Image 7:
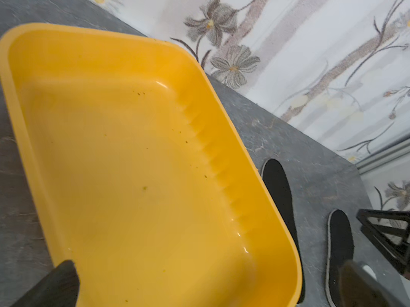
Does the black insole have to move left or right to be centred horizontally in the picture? left
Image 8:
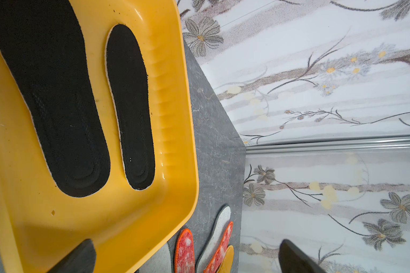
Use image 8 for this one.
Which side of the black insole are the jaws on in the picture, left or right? right
